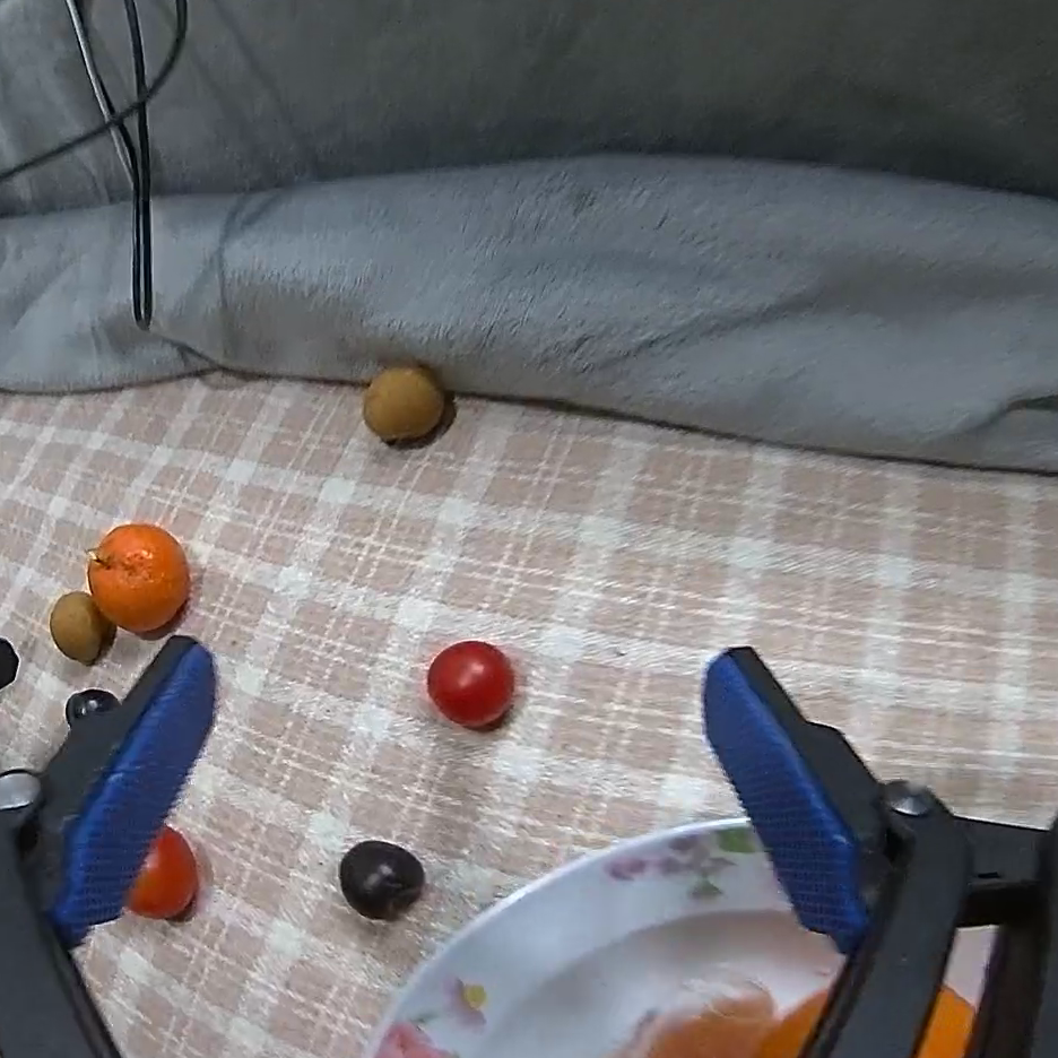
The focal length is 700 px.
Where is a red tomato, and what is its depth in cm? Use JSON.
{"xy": [469, 675], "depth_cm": 18.9}
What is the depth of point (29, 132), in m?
0.278
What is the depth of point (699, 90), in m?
0.182
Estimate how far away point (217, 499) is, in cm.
27.4
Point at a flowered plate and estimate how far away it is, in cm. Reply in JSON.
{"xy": [538, 991], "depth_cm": 13.7}
